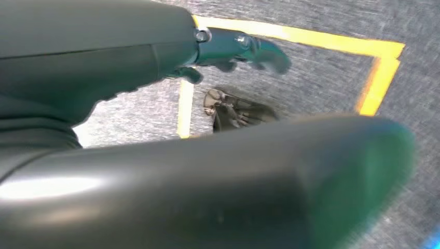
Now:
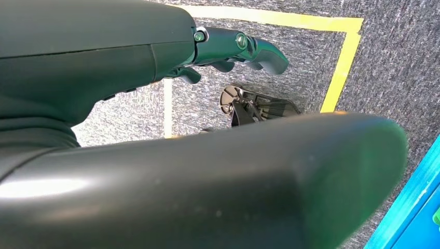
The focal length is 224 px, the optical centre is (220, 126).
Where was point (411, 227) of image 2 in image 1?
out of view
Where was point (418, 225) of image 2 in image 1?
out of view
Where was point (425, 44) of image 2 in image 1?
out of view
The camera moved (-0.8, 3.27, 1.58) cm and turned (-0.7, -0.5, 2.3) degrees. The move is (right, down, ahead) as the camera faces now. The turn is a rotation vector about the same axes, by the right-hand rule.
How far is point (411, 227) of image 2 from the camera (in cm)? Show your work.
Match in image 1: out of view, so can't triangulate
Depth ≈ 35.7 cm
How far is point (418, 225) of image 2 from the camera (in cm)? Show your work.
Match in image 1: out of view, so can't triangulate
Depth ≈ 35.2 cm
